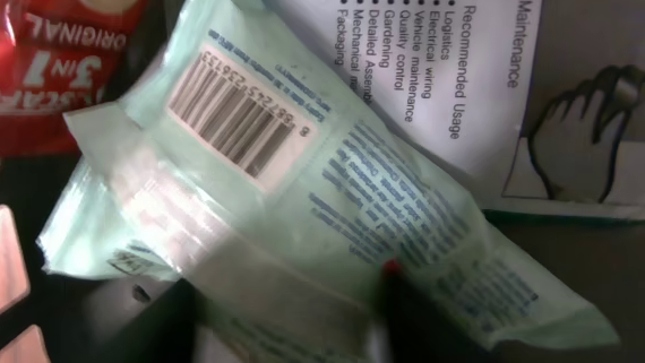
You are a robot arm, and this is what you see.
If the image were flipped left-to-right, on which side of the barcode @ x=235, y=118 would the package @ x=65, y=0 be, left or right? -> Right
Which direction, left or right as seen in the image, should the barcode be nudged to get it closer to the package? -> Left
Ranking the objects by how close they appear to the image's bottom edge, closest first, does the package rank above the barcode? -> No
